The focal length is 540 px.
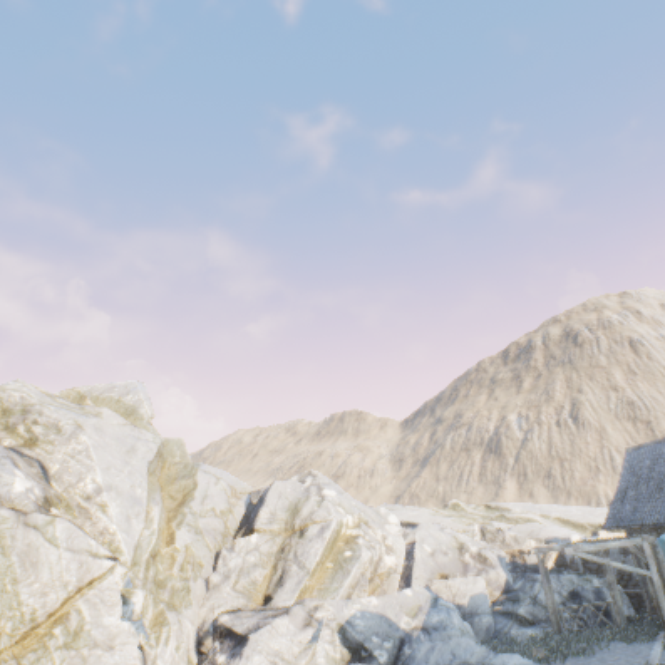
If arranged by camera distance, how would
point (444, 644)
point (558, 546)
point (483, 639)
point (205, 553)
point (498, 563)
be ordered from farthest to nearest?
point (498, 563) > point (205, 553) > point (483, 639) > point (558, 546) > point (444, 644)

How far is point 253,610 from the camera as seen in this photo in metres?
20.7

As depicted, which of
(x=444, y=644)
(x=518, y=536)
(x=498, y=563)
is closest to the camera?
(x=444, y=644)

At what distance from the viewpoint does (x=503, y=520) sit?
37792 mm

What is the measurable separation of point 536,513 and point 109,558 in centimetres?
2891

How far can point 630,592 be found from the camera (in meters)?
23.5

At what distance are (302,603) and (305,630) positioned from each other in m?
1.02

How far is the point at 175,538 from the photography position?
2308 centimetres

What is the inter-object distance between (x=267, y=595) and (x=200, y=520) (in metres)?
4.90

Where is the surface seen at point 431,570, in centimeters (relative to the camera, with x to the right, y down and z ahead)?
(460, 1039, 2487)

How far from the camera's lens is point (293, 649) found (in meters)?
18.9

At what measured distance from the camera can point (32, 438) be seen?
75.1 ft

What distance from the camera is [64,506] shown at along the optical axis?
21025 mm

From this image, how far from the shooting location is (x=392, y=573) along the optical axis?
2375 cm

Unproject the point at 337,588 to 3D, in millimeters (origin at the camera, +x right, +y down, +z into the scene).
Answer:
(389, 9368, 21299)

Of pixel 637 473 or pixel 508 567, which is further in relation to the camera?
pixel 508 567

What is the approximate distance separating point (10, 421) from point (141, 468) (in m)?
5.33

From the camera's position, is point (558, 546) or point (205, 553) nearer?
point (558, 546)

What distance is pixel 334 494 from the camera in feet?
86.7

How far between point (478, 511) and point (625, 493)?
18458mm

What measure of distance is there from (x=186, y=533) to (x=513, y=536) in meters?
16.7

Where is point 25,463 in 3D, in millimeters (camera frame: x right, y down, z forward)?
(-10956, 4568, 21531)

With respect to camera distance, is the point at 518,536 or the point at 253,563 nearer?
the point at 253,563
